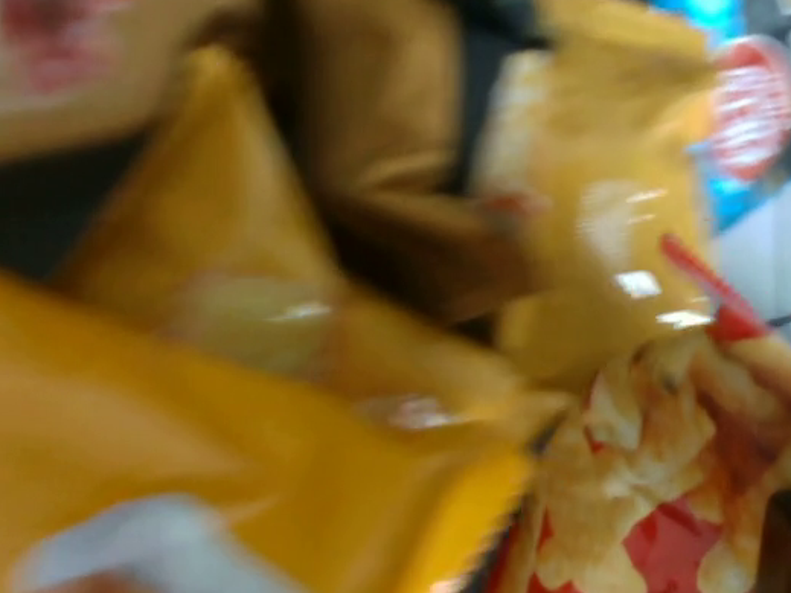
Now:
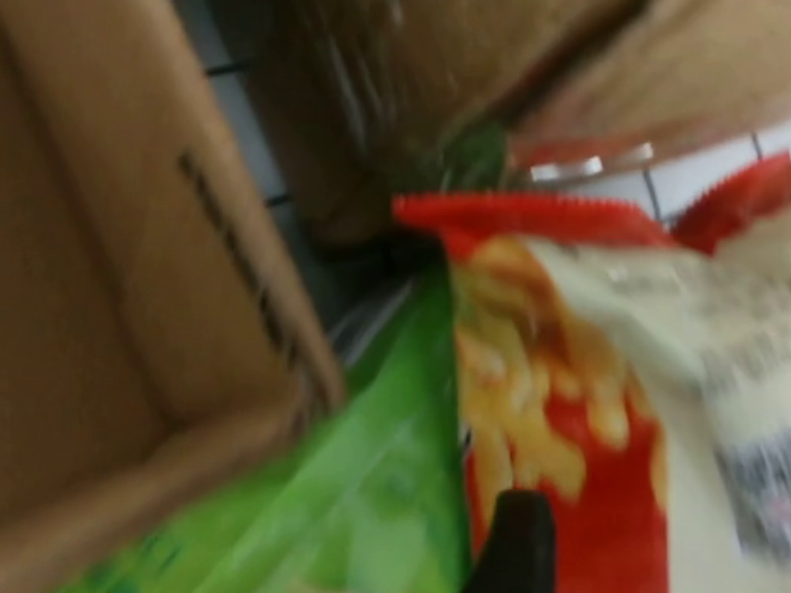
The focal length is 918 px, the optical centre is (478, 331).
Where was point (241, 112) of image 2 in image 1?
out of view
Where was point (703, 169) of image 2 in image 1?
out of view
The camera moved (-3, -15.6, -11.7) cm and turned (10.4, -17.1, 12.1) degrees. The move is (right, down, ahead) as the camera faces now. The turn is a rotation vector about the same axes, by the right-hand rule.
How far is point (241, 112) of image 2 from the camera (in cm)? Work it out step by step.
Match in image 1: out of view, so can't triangulate
Depth ≈ 27.8 cm
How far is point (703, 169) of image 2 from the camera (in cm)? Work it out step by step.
Match in image 1: out of view, so can't triangulate
Depth ≈ 35.4 cm
